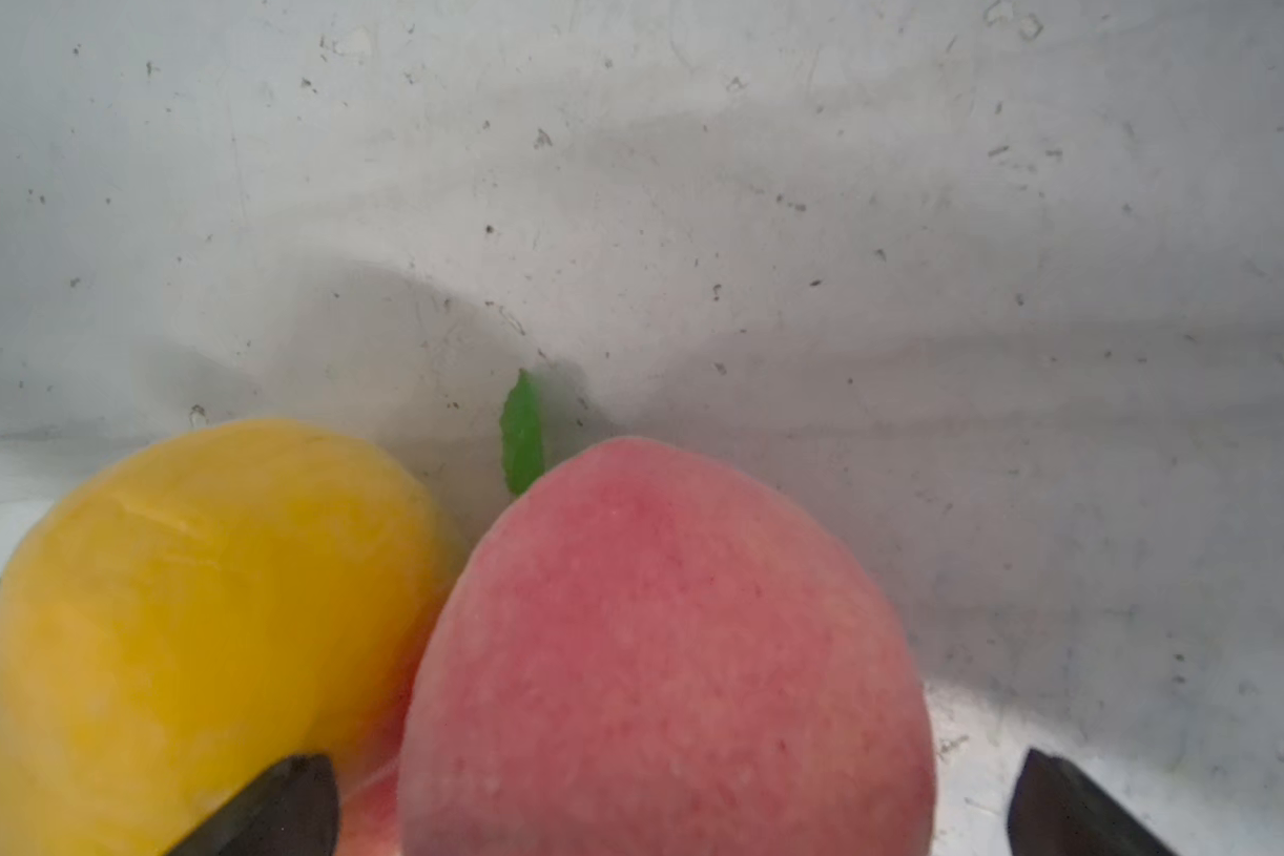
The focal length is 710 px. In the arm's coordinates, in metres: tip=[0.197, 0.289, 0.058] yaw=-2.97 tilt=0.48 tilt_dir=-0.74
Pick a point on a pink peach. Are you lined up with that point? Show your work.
Pink peach: at (665, 702)
Going straight down, the gripper lands at: (683, 797)
Error right in the image ≈ 0.004 m
Error up in the image ≈ 0.021 m
Image right, in the arm's axes = (cos(yaw), sin(yaw)) = (cos(-2.97), sin(-2.97)) = (-0.985, -0.171)
Image up, in the arm's axes = (-sin(yaw), cos(yaw)) = (0.171, -0.985)
Move = error right × image right + error up × image up = 0.004 × (-0.985, -0.171) + 0.021 × (0.171, -0.985) = (0.000, -0.021) m
Target = tip + move = (0.197, 0.289) + (0.000, -0.021) = (0.197, 0.268) m
Distance to move = √(0.000² + (-0.021)²) = 0.021 m
Lined up (within 0.02 m)? 0.021 ≥ 0.02, so no
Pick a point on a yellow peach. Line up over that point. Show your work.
Yellow peach: at (184, 637)
Going straight down, the gripper lands at: (683, 797)
Error right in the image ≈ -0.063 m
Error up in the image ≈ 0.020 m
Image right, in the arm's axes = (cos(yaw), sin(yaw)) = (cos(-2.97), sin(-2.97)) = (-0.985, -0.171)
Image up, in the arm's axes = (-sin(yaw), cos(yaw)) = (0.171, -0.985)
Move = error right × image right + error up × image up = -0.063 × (-0.985, -0.171) + 0.020 × (0.171, -0.985) = (0.065, -0.009) m
Target = tip + move = (0.197, 0.289) + (0.065, -0.009) = (0.262, 0.280) m
Distance to move = √(0.065² + (-0.009)²) = 0.066 m
Lined up already (within 0.02 m)? 0.066 ≥ 0.02, so no
